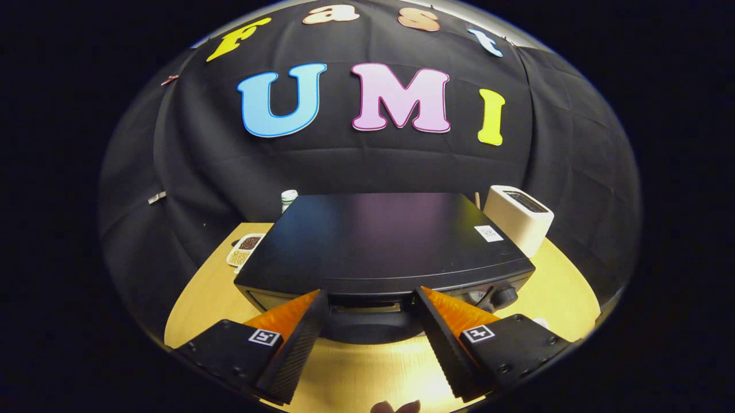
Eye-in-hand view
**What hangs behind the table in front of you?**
Black fabric with colorful letters

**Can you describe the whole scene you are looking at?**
A large black box-shaped appliance with a knob on its front sits on a light yellowish table, with a white object to its right and a small light-colored tray to its left. Your two gripper jaws, with orange parts and black-and-white markers, reach in from below. Colorful letters spelling "Fast UMI" are on a dark cloth behind the table.

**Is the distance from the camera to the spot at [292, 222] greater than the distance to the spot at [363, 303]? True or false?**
true

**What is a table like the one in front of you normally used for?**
It is used to hold things up on a flat surface at a handy height.

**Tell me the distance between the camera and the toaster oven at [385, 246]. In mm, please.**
201 mm

